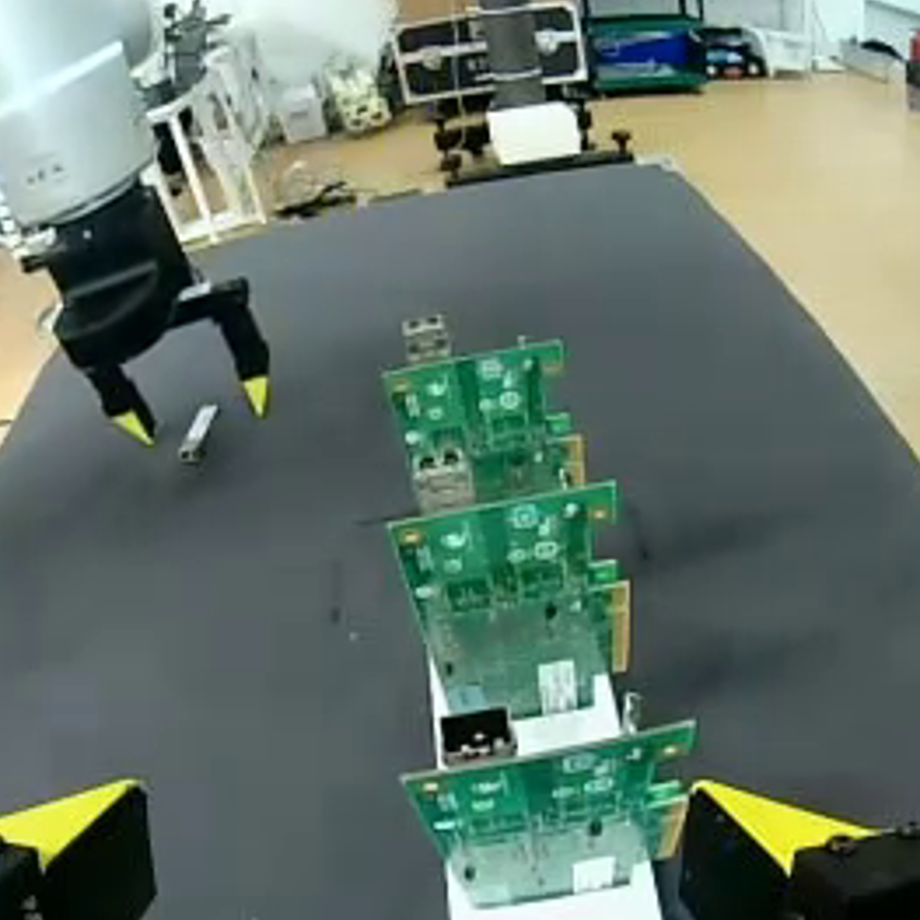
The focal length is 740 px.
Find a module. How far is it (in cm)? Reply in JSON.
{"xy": [526, 620], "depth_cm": 23.7}
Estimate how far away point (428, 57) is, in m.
2.820
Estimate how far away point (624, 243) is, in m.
0.590
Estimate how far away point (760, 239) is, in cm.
204.3
